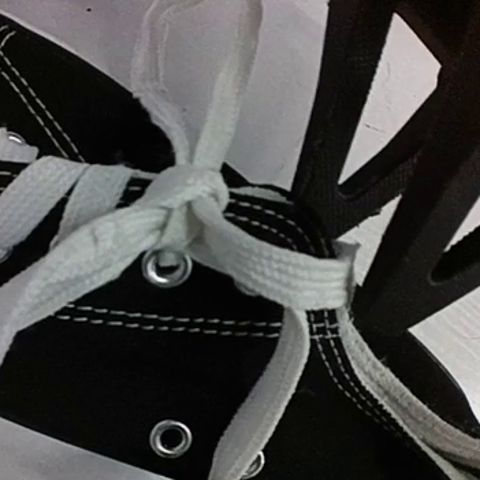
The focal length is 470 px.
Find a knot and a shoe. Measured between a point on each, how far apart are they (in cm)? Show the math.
Knot: at (179, 188), depth ≈ 7.5 cm
Shoe: at (140, 307), depth ≈ 8.9 cm
Gap across the image ≈ 2.2 cm
Depth gap = 8.9 - 7.5 = 1.4 cm
Straight-line distance = √(gap across the image² + depth gap²) = √(2.2² + 1.4²) = 2.6 cm
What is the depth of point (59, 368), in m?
0.087
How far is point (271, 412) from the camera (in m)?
0.086
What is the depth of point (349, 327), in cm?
10.2
